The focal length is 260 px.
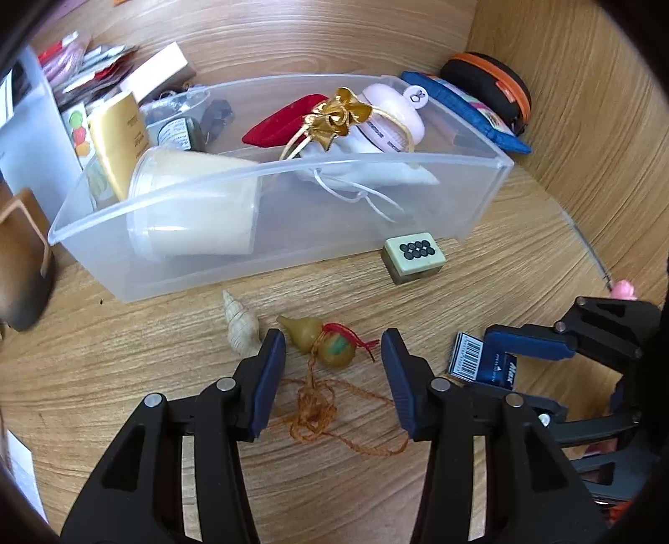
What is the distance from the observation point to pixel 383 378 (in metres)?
0.12

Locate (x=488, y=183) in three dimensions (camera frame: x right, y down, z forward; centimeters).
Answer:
(9.3, -5.3, 12.9)

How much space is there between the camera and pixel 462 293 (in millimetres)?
153

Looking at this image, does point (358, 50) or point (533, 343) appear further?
point (358, 50)

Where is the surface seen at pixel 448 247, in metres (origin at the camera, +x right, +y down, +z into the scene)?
(0.084, -0.017, 0.176)

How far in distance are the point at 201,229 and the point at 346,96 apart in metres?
0.10

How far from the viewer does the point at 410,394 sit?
0.07m

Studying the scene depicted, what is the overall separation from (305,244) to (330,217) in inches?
0.90

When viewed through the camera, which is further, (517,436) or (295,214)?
(295,214)

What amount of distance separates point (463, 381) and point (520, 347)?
40 mm

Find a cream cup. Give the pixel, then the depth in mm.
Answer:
(192, 209), 89 mm

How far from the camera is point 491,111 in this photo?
9.43 inches

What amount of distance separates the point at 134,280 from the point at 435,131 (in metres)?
0.23

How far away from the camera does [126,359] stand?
4.12 inches

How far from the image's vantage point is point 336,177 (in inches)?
3.94

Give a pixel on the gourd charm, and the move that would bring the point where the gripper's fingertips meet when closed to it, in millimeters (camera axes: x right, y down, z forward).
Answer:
(324, 345), offset (-4, -1, -20)

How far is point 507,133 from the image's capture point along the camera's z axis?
236 mm

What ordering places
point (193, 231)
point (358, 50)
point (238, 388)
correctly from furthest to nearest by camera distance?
point (358, 50)
point (193, 231)
point (238, 388)

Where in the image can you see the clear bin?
(293, 251)

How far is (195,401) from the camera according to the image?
6.8cm
